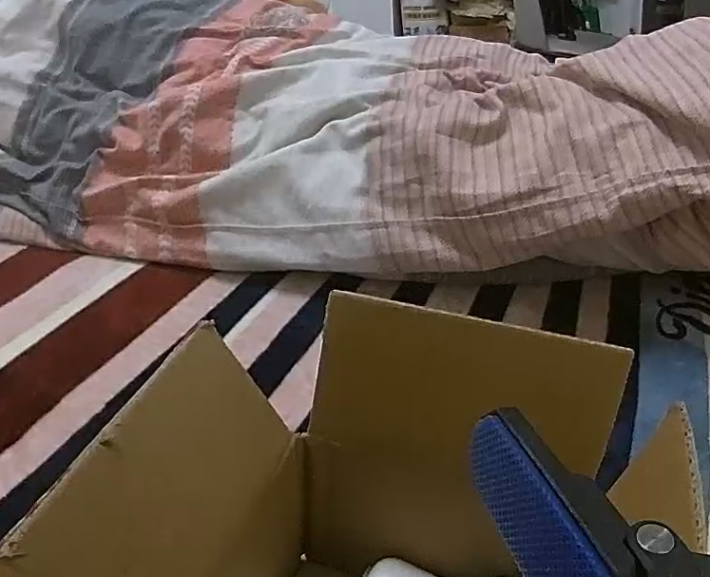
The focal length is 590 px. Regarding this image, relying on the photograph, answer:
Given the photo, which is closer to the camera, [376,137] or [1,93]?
[376,137]

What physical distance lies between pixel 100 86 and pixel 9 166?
0.158 metres

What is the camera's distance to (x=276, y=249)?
54.1cm

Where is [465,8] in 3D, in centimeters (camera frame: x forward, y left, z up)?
(243.6, -55.7, 124.6)

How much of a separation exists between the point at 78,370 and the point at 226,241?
19.0 cm

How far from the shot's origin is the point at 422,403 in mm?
242

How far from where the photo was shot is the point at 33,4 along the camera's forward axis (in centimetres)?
66.9

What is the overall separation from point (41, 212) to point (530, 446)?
64.1cm

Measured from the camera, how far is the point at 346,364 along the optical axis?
248mm

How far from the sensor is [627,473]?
0.205 m

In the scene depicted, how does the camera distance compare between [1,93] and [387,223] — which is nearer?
[387,223]

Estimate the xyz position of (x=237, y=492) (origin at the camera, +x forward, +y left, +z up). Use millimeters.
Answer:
(226, 45, -84)

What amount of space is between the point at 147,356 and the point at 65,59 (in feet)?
1.555

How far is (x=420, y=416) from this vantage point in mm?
244

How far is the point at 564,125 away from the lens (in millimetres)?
464

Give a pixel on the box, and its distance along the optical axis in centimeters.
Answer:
(223, 553), 21.9 centimeters

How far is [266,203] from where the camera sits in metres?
0.542

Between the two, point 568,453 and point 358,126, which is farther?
point 358,126
